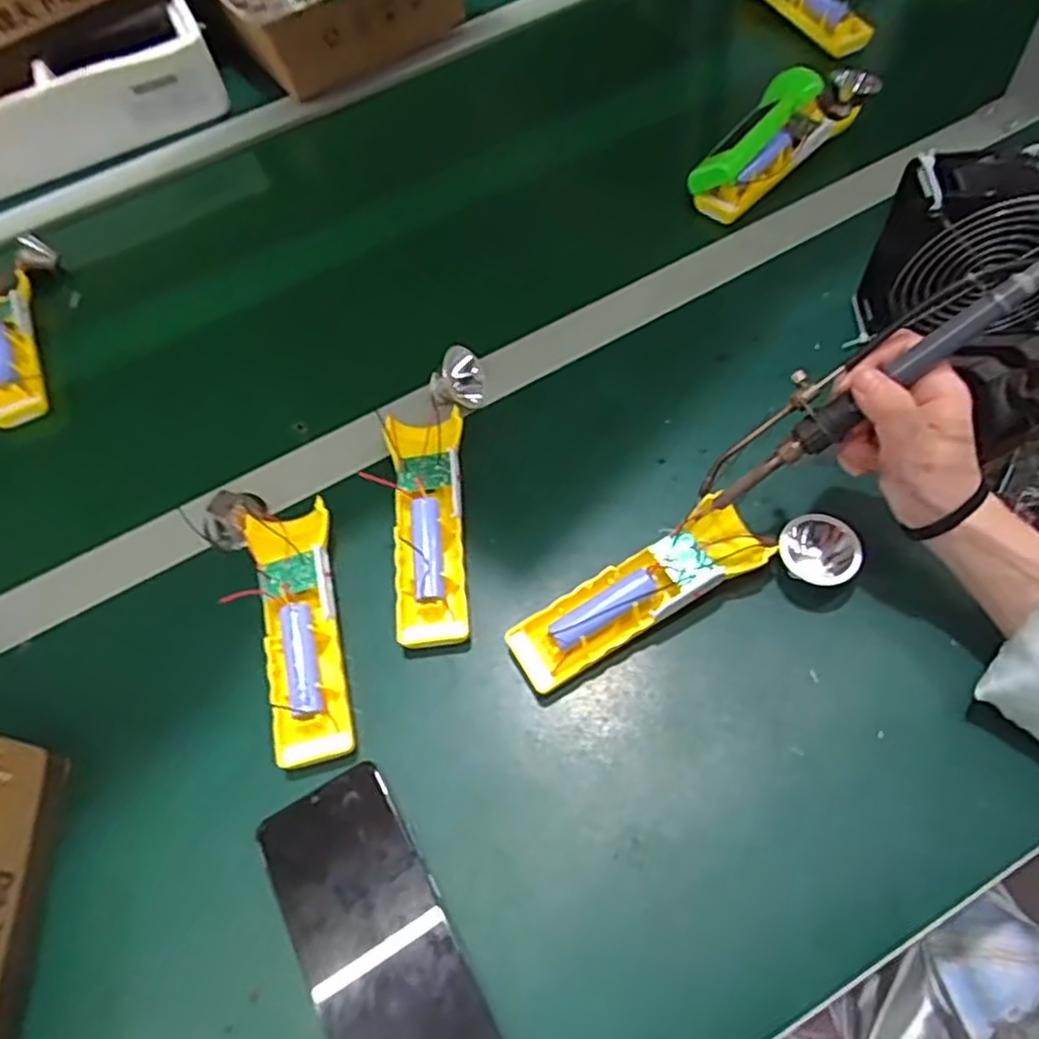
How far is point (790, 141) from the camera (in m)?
0.612
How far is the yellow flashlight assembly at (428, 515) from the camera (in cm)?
48.3
